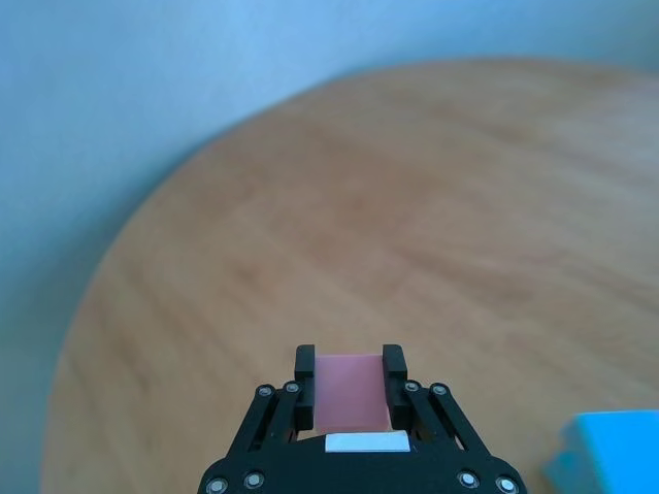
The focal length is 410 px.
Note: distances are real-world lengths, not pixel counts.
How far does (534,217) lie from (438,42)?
0.344 meters

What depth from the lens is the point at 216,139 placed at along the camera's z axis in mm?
456

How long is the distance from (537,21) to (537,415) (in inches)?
23.99

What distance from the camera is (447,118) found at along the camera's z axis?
0.401 m

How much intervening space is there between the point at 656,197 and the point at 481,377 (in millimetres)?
196

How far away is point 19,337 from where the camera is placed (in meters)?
0.499

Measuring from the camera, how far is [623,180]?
1.023 ft

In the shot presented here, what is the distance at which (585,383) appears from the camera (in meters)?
0.227

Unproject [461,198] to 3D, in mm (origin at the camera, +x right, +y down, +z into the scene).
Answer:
(108, -39, 331)

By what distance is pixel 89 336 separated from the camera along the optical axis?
31.1cm

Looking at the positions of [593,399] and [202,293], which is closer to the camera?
[593,399]

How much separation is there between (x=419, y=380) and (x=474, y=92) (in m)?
0.312

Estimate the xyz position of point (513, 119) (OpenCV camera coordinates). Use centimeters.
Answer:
(17.2, -12.0, 38.1)

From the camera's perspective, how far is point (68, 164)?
15.96 inches

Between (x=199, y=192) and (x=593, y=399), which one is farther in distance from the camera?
(x=199, y=192)

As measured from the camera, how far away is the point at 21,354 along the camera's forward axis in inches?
20.23

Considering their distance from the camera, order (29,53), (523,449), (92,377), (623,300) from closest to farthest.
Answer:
(523,449) < (623,300) < (92,377) < (29,53)

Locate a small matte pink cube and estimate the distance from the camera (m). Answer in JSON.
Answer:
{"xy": [350, 391], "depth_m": 0.162}
